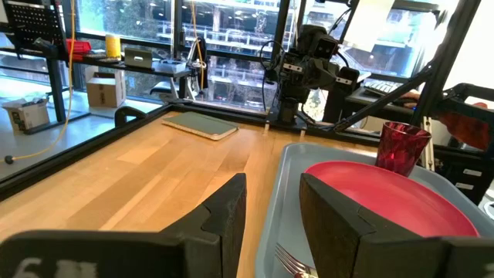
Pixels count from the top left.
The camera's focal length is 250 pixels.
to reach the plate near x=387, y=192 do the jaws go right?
yes
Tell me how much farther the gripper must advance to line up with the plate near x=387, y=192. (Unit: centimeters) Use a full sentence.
The fingertips would draw level with the plate near x=387, y=192 after a forward move of 29.2 centimeters.
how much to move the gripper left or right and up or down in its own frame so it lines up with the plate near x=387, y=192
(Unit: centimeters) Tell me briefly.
Move 23.7 centimeters right and 18.5 centimeters down.
